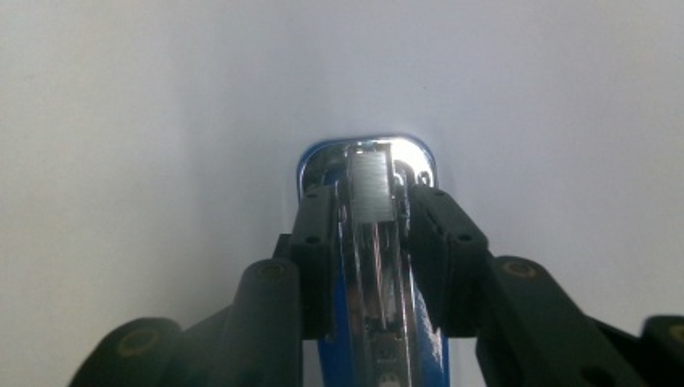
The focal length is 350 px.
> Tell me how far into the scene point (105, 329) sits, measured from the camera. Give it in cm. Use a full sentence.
Looking through the camera, point (105, 329) is about 16 cm away.
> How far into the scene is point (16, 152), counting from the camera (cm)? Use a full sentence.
Point (16, 152) has a depth from the camera of 16 cm.
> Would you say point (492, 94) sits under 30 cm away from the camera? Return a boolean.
True
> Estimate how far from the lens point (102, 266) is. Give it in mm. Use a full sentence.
Seen from the camera, point (102, 266) lies at a depth of 156 mm.
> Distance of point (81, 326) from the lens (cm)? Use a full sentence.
From the lens, point (81, 326) is about 16 cm away.
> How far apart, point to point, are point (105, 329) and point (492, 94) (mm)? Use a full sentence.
The Euclidean distance from point (105, 329) to point (492, 94) measures 199 mm.
